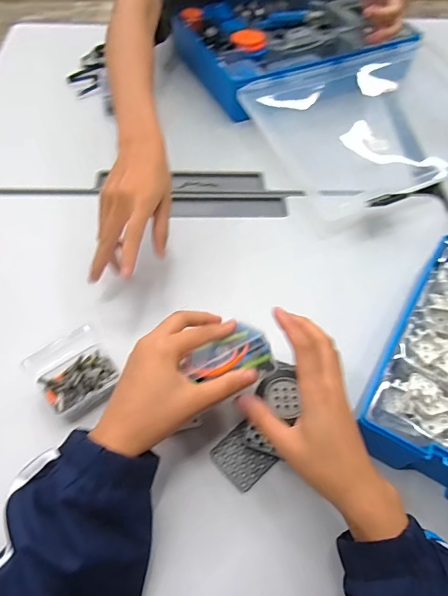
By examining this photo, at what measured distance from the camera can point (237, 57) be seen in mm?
718

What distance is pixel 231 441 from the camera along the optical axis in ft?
1.326

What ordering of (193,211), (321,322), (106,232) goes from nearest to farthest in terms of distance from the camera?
(106,232) → (321,322) → (193,211)

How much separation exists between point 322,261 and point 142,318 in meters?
0.245

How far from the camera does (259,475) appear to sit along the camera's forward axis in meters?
0.391

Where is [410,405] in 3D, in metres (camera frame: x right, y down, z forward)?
(0.167, 0.097, 0.373)

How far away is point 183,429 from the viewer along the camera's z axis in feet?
1.348

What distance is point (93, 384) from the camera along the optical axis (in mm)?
415

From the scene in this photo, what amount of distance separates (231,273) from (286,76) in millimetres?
344

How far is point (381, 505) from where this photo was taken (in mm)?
314

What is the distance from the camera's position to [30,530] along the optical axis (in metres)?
0.295

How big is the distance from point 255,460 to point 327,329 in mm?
222

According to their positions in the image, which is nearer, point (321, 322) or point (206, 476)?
point (206, 476)

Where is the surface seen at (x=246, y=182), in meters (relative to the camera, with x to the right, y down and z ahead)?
(0.032, -0.167, 0.631)

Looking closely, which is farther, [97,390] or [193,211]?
[193,211]

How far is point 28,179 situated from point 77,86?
200 mm

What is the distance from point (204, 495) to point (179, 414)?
115mm

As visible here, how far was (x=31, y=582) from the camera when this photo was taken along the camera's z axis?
281mm

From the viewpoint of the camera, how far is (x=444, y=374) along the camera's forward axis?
1.290 feet

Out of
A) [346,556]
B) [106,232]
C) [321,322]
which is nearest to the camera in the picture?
[346,556]

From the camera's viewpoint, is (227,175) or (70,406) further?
(227,175)

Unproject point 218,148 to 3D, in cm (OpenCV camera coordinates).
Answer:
(-1.0, -23.3, 67.8)

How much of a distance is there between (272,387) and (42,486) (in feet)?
0.733
